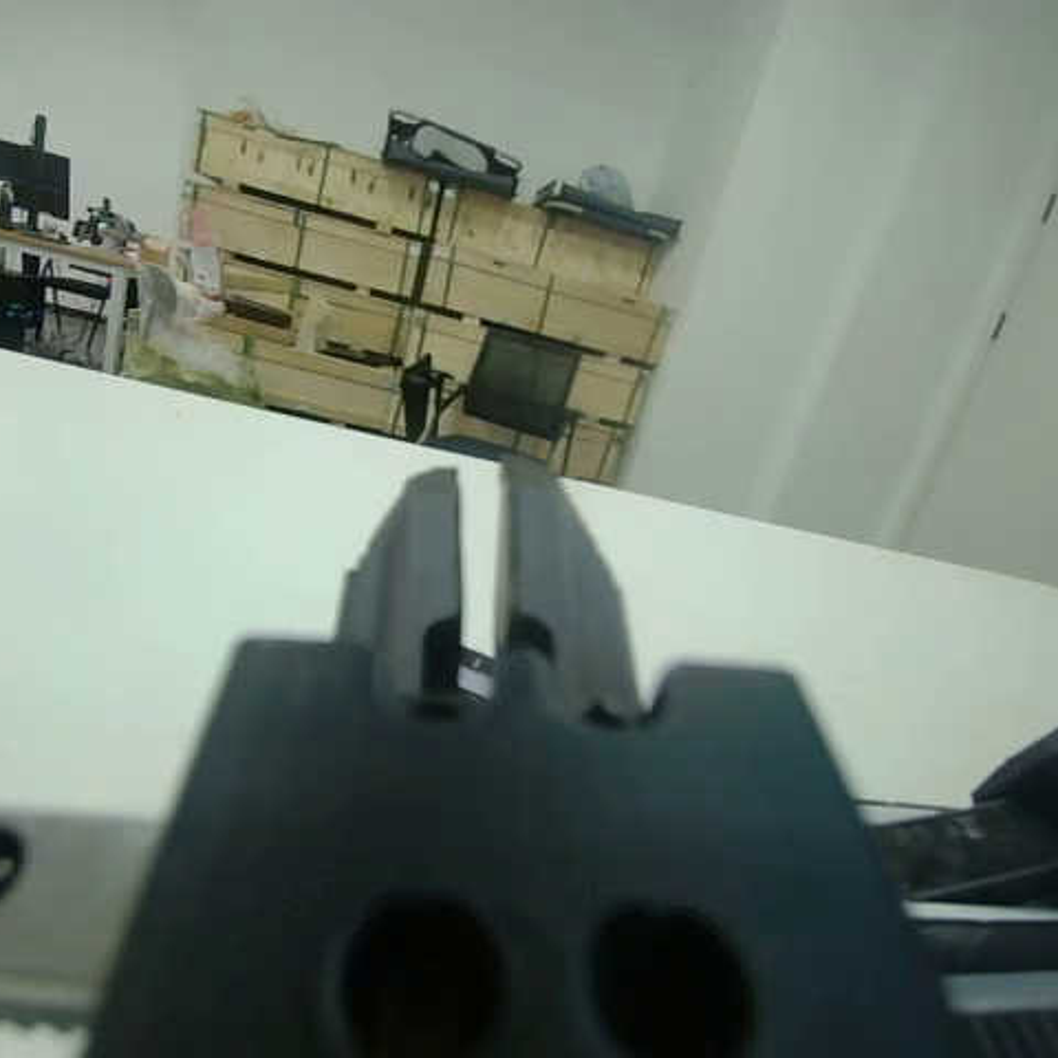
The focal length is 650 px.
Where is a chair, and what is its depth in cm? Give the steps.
Position in the image: (516, 395)
Edges: (403, 378), (566, 406)
Size in pixels = √((566 − 403)² + (406 − 378)²) = 165 px
Real size ≈ 76.7 cm
Depth = focal length × real size ÷ size in pixels = 650 × 76.7 ÷ 165 = 302.2 cm
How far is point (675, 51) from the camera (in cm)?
324.1
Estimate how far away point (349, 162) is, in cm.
301.7
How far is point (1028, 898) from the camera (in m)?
0.20
